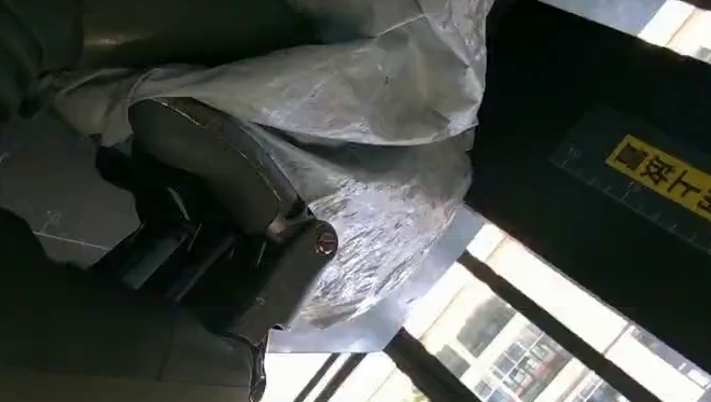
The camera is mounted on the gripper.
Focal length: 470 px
depth reading for the point at (x=520, y=230)	345 mm
the point at (x=665, y=86) depth value	335 mm
range to the point at (x=669, y=310)	290 mm
the point at (x=685, y=113) z-depth	324 mm
